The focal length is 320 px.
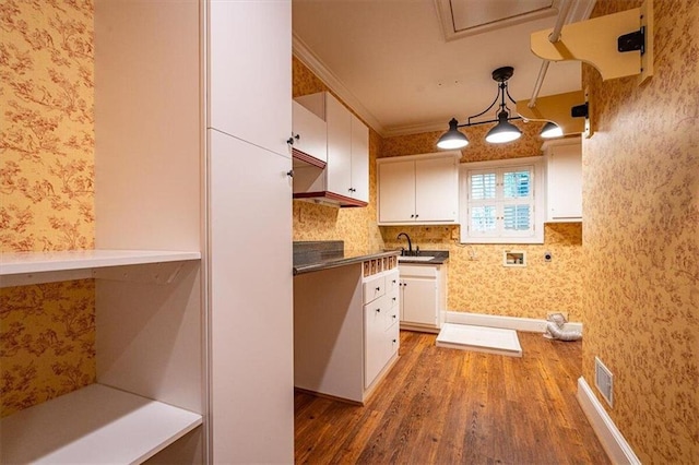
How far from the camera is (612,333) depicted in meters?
1.66

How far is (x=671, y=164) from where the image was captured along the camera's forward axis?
1.15 meters

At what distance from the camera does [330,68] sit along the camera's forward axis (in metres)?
2.78

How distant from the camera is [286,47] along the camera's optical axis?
1.30 m

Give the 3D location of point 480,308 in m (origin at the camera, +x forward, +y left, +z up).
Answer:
(4.00, -1.61, -0.94)

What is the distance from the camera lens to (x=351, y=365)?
217cm

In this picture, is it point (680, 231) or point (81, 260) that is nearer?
point (81, 260)

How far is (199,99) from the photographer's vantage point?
0.93m

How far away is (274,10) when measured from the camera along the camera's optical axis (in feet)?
4.00

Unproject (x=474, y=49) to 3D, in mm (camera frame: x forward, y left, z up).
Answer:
(2510, -968, 1416)

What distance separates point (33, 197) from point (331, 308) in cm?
164

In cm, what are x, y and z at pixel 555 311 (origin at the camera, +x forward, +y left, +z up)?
(371, -236, -91)

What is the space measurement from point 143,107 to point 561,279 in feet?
13.7

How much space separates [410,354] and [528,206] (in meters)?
2.28

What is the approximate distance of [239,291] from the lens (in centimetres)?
103

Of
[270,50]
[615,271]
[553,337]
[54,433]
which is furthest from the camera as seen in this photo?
[553,337]

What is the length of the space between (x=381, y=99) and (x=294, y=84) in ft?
4.21

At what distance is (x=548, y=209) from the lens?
3.50 metres

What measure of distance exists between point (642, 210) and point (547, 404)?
1.47m

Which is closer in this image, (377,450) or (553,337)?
(377,450)

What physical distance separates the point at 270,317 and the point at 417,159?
3.28 meters

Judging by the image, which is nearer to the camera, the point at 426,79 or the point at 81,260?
the point at 81,260

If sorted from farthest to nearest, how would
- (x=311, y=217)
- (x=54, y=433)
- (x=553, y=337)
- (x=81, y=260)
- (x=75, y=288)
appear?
(x=553, y=337) > (x=311, y=217) > (x=75, y=288) > (x=54, y=433) > (x=81, y=260)
